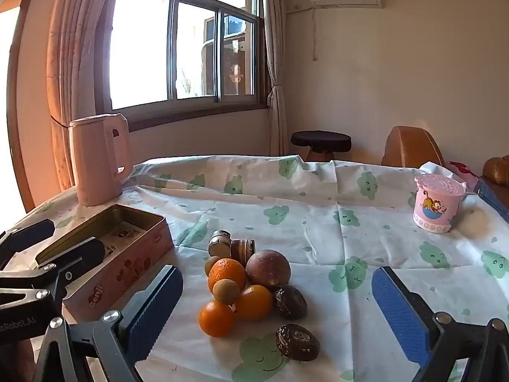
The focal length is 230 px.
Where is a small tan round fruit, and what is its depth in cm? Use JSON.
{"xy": [227, 291], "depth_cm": 19.3}
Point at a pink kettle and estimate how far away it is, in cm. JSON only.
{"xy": [100, 159], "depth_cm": 42.2}
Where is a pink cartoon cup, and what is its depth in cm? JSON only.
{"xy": [438, 202], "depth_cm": 31.8}
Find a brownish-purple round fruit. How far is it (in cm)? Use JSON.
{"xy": [268, 268], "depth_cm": 22.8}
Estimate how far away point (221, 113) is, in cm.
178.4
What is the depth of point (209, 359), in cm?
16.3
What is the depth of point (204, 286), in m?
0.249
